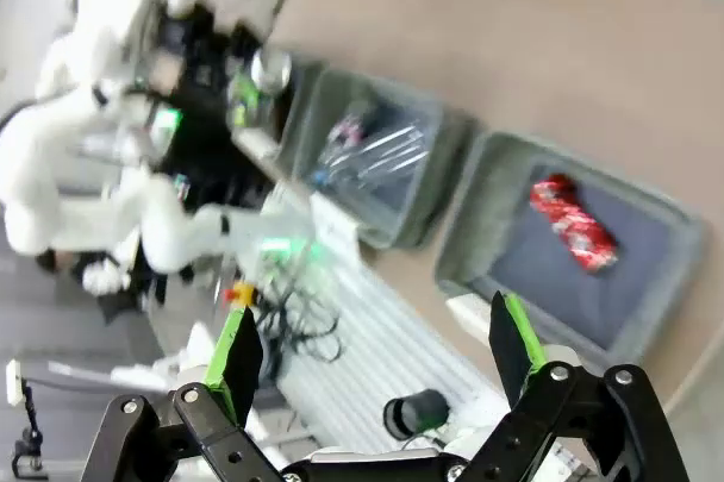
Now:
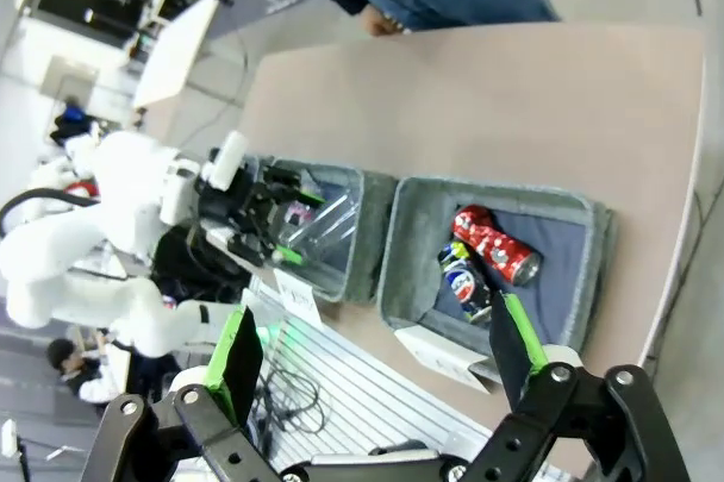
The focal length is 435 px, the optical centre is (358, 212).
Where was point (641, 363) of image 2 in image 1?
[692, 385]
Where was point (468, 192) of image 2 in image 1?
[556, 156]
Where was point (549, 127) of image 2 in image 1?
[654, 105]
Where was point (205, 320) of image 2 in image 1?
[226, 231]
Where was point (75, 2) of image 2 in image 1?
out of view
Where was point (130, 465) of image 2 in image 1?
on the gripper
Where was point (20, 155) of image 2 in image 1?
[37, 30]
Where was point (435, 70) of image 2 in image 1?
[526, 1]
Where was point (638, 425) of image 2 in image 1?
on the gripper
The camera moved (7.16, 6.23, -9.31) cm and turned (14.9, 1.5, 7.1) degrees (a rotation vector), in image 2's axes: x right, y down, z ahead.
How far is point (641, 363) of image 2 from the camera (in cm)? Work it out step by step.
Same point in image 1: (692, 385)
Lens distortion: too large to triangulate
Depth by eye ≈ 40.7 cm
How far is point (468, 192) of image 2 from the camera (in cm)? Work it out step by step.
Same point in image 1: (556, 156)
Lens distortion: too large to triangulate
Depth by eye ≈ 60.0 cm
